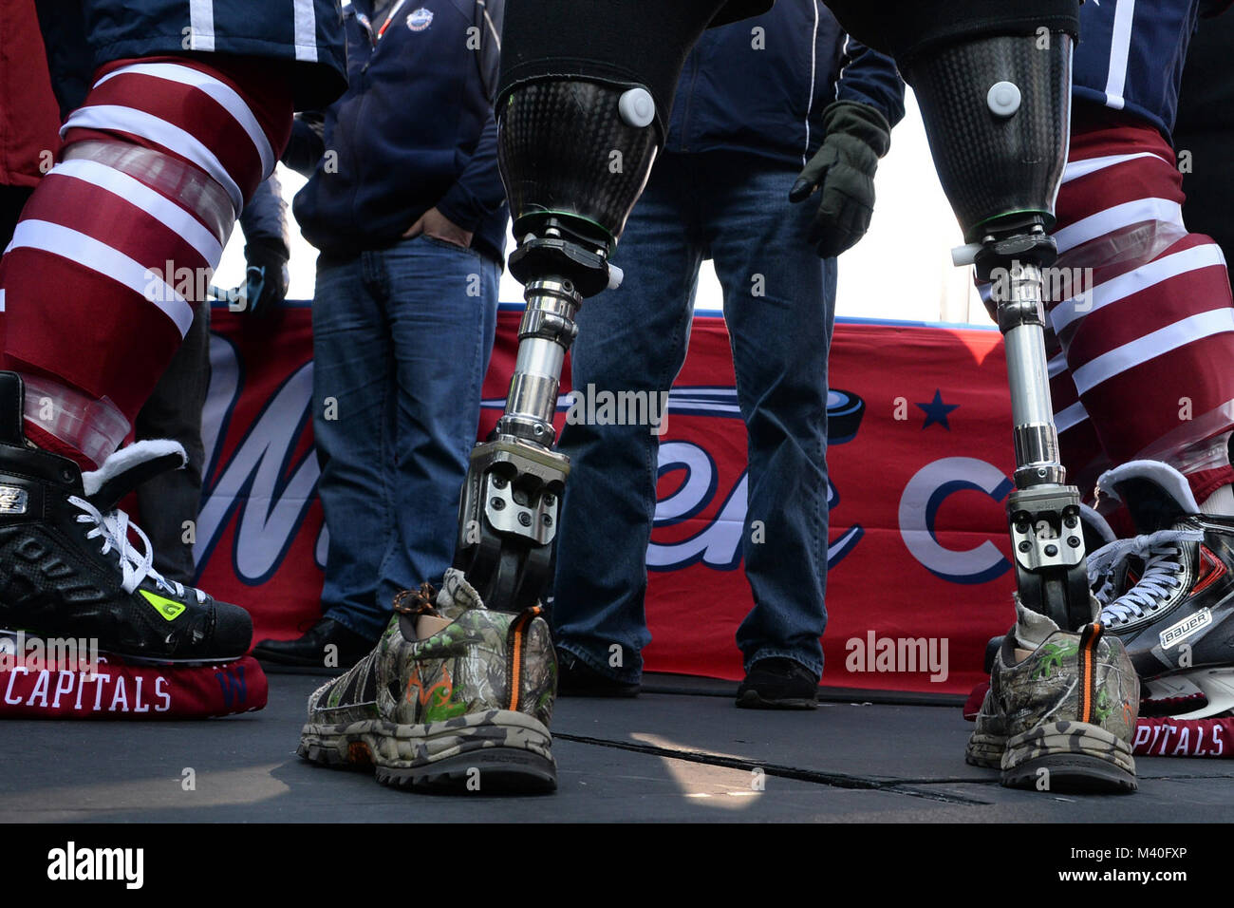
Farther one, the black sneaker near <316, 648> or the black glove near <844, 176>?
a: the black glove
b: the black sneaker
b
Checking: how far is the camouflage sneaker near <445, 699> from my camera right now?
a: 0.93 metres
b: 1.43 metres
b
